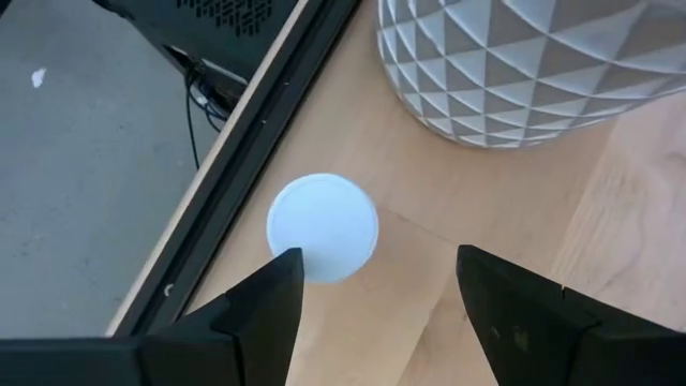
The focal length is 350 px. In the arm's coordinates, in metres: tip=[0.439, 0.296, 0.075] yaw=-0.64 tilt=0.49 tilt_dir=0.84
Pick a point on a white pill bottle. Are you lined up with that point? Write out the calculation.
White pill bottle: at (323, 227)
Spot straight below the gripper: (375, 256)
Gap right in the image ≈ -0.017 m
Gap up in the image ≈ 0.010 m
Image right, in the arm's axes = (cos(yaw), sin(yaw)) = (cos(-0.64), sin(-0.64)) = (0.802, -0.597)
Image up, in the arm's axes = (-sin(yaw), cos(yaw)) = (0.597, 0.802)
Move = gap right * image right + gap up * image up = -0.017 * (0.802, -0.597) + 0.010 * (0.597, 0.802) = (-0.008, 0.018) m
Target = tip + move = (0.439, 0.296) + (-0.008, 0.018) = (0.431, 0.314) m
Distance to move = sqrt((-0.008)^2 + 0.018^2) = 0.01970 m
Lined up (within 0.02 m)? 0.01970 < 0.02, so yes
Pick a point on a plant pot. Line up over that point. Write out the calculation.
Plant pot: at (536, 64)
Spot straight below the gripper: (375, 256)
Gap right in the image ≈ 0.045 m
Gap up in the image ≈ 0.056 m
Image right, in the arm's axes = (cos(yaw), sin(yaw)) = (cos(-0.64), sin(-0.64)) = (0.802, -0.597)
Image up, in the arm's axes = (-sin(yaw), cos(yaw)) = (0.597, 0.802)
Move = gap right * image right + gap up * image up = 0.045 * (0.802, -0.597) + 0.056 * (0.597, 0.802) = (0.070, 0.018) m
Target = tip + move = (0.439, 0.296) + (0.070, 0.018) = (0.509, 0.314) m
Distance to move = sqrt(0.070^2 + 0.018^2) = 0.072 m
Lined up already (within 0.02 m)? 0.072 >= 0.02, so no
